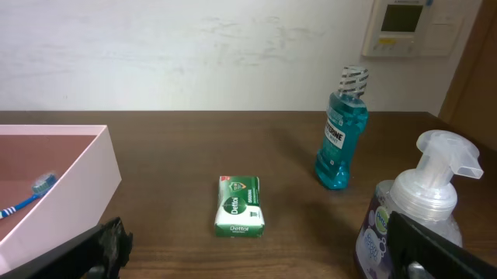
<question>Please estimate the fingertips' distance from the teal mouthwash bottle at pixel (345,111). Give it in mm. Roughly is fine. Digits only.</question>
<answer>278</answer>
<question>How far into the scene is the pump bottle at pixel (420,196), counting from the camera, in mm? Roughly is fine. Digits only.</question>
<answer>192</answer>
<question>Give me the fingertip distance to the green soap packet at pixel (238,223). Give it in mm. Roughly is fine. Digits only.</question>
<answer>199</answer>
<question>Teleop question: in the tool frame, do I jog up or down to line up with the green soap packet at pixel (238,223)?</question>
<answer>down</answer>
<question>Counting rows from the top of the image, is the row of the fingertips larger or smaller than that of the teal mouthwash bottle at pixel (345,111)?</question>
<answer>larger</answer>
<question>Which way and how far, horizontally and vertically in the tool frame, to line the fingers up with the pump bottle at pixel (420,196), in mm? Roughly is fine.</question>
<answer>right 134 and down 49</answer>
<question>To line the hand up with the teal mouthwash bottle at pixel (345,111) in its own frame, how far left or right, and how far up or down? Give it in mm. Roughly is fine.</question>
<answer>right 129 and down 34</answer>
